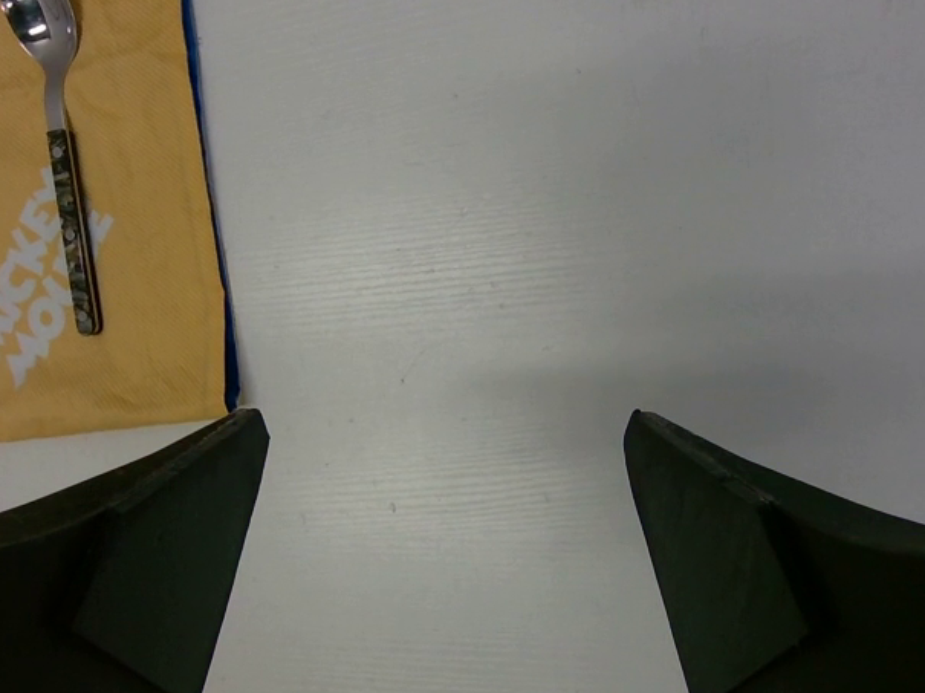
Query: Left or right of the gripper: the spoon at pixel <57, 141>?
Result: Left
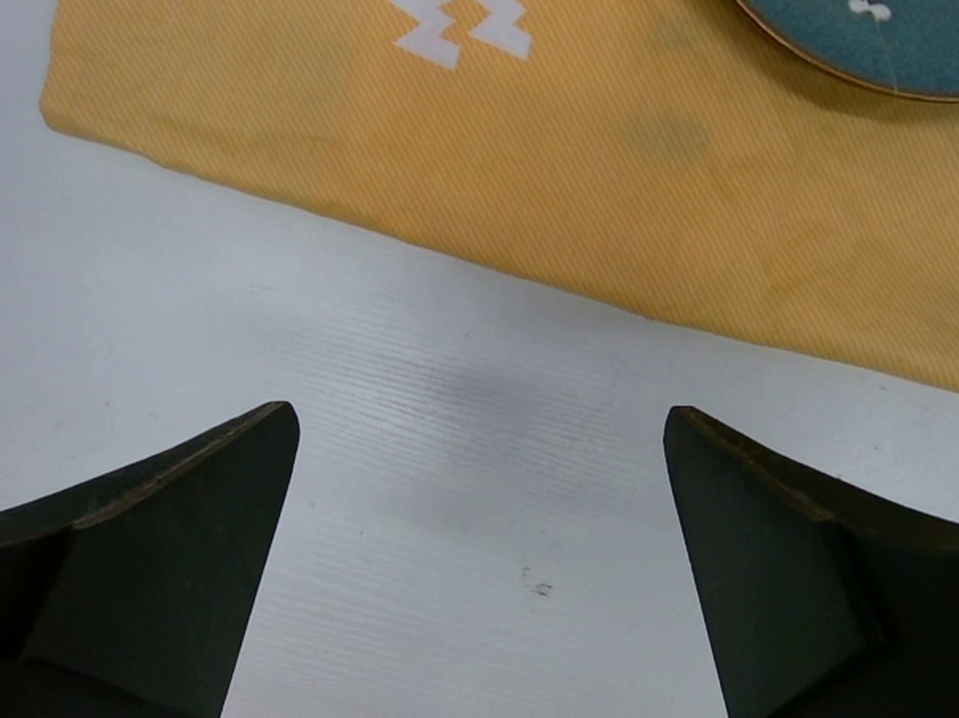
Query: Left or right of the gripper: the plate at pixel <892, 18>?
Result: Right
